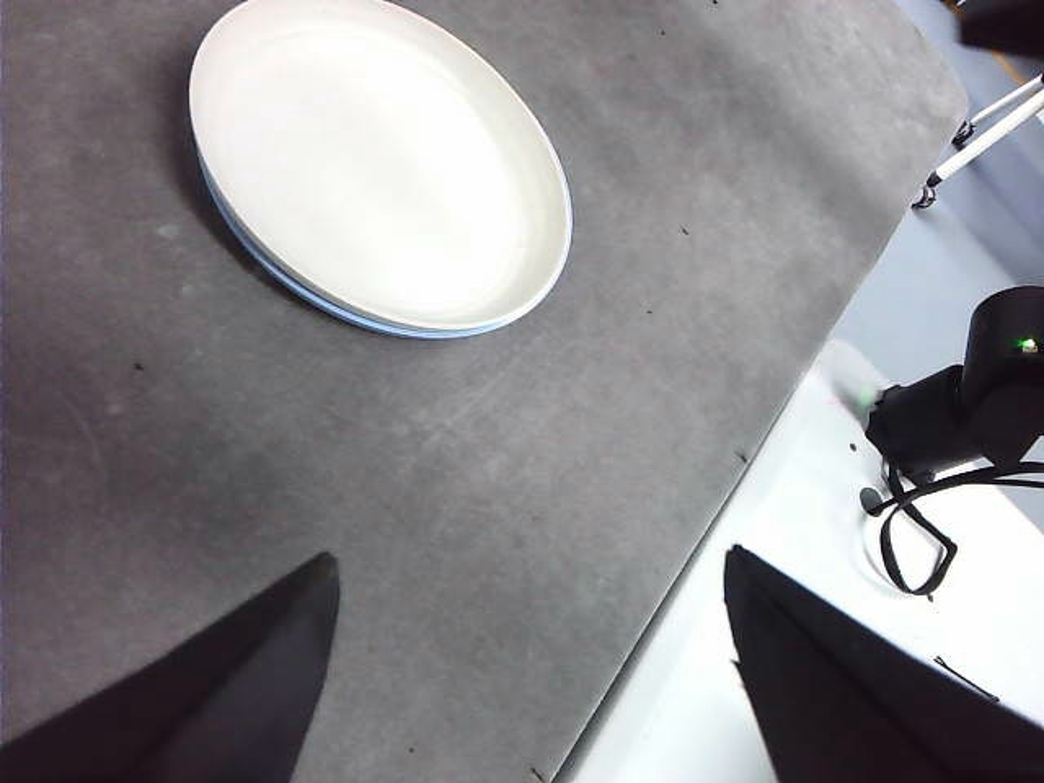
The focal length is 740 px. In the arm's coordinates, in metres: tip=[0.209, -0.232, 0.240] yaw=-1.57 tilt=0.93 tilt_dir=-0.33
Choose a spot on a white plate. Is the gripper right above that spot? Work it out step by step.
White plate: at (379, 160)
Going straight down, the gripper lands at: (324, 706)
Error right in the image ≈ -0.009 m, after correcting for the viewing angle (in raw pixels, the point is right of the landing spot)
Error up in the image ≈ 0.276 m
Image right, in the arm's axes = (cos(yaw), sin(yaw)) = (cos(-1.57), sin(-1.57)) = (0.001, -1.000)
Image up, in the arm's axes = (-sin(yaw), cos(yaw)) = (1.000, 0.001)
Move = error right * image right + error up * image up = -0.009 * (0.001, -1.000) + 0.276 * (1.000, 0.001) = (0.276, 0.009) m
New position = tip + move = (0.209, -0.232) + (0.276, 0.009) = (0.485, -0.223) m
Length of the move = sqrt(0.276^2 + 0.009^2) = 0.276 m
Lined up (within 0.02 m)? 0.276 >= 0.02, so no
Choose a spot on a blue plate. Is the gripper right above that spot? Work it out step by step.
Blue plate: at (269, 269)
Going straight down, the gripper lands at: (324, 706)
Error right in the image ≈ -0.053 m
Error up in the image ≈ 0.183 m
Image right, in the arm's axes = (cos(yaw), sin(yaw)) = (cos(-1.57), sin(-1.57)) = (0.001, -1.000)
Image up, in the arm's axes = (-sin(yaw), cos(yaw)) = (1.000, 0.001)
Move = error right * image right + error up * image up = -0.053 * (0.001, -1.000) + 0.183 * (1.000, 0.001) = (0.183, 0.053) m
New position = tip + move = (0.209, -0.232) + (0.183, 0.053) = (0.392, -0.179) m
Length of the move = sqrt(0.183^2 + 0.053^2) = 0.191 m
Lined up (within 0.02 m)? 0.191 >= 0.02, so no
